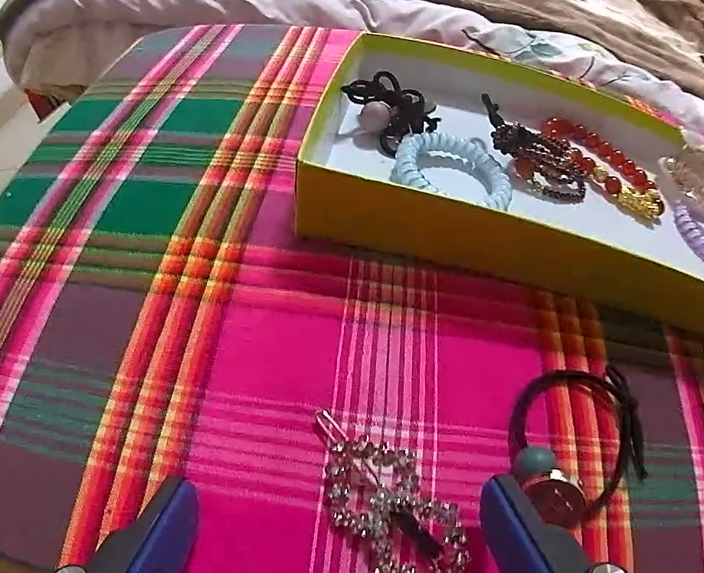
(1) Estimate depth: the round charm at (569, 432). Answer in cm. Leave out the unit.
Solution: 13.9
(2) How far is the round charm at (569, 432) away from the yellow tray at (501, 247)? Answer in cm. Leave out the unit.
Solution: 6.9
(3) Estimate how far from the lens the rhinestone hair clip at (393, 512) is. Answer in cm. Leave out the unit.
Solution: 11.8
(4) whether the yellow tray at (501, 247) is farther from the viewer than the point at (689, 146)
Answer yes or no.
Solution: no
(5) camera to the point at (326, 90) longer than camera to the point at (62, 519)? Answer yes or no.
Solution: yes
